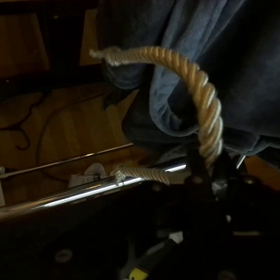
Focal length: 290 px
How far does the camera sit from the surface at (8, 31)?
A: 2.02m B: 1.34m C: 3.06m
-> B
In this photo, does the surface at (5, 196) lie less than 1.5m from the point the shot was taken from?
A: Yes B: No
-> A
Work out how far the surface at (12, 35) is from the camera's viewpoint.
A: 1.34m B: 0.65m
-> A
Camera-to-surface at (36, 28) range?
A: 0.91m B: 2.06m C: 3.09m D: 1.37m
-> D
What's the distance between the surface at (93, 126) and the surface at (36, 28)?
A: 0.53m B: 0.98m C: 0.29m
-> A
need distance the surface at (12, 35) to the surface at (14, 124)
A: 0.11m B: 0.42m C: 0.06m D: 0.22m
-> B
